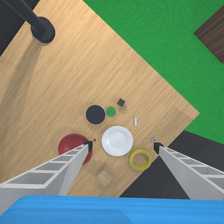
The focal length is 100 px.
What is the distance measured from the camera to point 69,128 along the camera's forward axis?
18.24 inches

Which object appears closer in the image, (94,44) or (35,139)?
(94,44)

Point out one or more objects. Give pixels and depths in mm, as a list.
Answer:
- battery [135, 121]: 438 mm
- bowl [72, 143]: 463 mm
- plate [117, 140]: 454 mm
- nut [152, 138]: 440 mm
- gear [108, 112]: 444 mm
- can [95, 114]: 419 mm

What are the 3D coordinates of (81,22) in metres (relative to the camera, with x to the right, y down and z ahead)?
(-0.128, -0.373, 0.433)

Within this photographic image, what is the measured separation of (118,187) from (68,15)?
2.701 ft

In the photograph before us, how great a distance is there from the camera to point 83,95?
0.451m

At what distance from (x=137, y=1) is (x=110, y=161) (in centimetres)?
184.6

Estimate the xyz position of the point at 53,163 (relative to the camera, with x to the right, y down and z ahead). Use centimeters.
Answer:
(-5.0, 4.5, 8.2)

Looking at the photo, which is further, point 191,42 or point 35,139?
point 191,42

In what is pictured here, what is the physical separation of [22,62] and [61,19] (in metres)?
0.251

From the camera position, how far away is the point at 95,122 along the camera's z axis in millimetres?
421

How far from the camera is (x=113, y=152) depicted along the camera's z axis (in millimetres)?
450

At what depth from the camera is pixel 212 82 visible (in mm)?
1286

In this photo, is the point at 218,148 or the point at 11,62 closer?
the point at 11,62

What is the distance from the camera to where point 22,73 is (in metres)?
0.456

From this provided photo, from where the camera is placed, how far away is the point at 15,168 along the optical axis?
48.6cm

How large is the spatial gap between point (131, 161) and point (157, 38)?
1546mm

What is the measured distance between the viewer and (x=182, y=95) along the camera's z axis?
131.2cm
